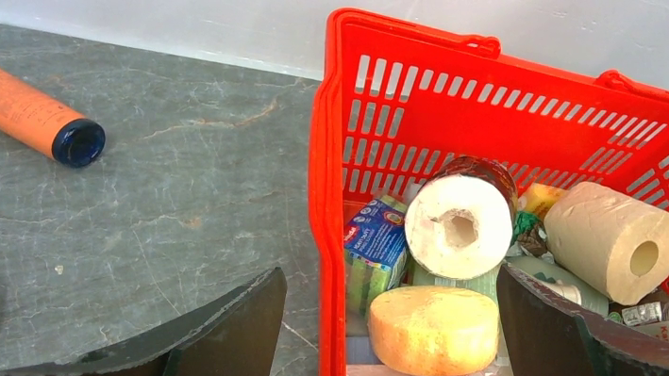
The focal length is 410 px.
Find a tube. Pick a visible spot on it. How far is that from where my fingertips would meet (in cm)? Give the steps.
Where the fingertips would meet: at (391, 278), depth ≈ 14.9 cm
Tube: at (41, 116), depth ≈ 41.0 cm
Forward = object depth - fingertip depth = 41.0 - 14.9 = 26.1 cm
Right of the fingertips ≈ -35.8 cm
Down from the fingertips ≈ -13.1 cm
Straight-line distance = sqrt(forward^2 + right^2 + down^2) = sqrt(26.1^2 + (-35.8)^2 + (-13.1)^2) = 46.2 cm
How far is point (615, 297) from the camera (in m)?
0.45
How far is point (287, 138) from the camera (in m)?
0.56
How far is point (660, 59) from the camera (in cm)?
68.2
